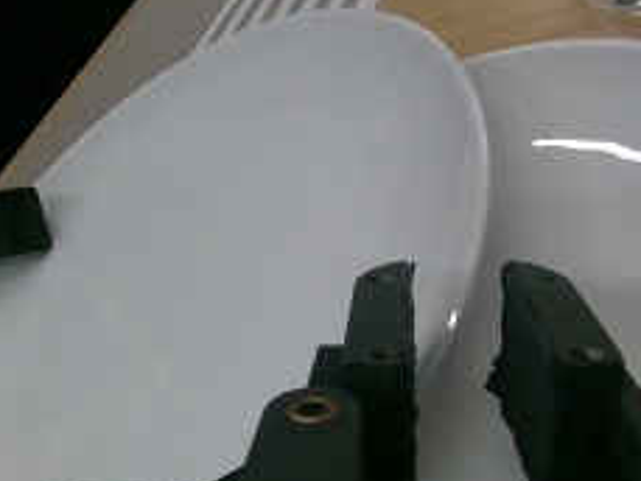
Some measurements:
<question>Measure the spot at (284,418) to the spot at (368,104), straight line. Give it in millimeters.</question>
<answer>142</answer>
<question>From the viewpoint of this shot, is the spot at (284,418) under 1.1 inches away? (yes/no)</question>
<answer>no</answer>
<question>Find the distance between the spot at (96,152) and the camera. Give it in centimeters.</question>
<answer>25</answer>
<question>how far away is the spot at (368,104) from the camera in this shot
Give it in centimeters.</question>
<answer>19</answer>
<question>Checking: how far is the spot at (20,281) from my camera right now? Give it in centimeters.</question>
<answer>23</answer>
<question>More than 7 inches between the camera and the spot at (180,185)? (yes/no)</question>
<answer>yes</answer>
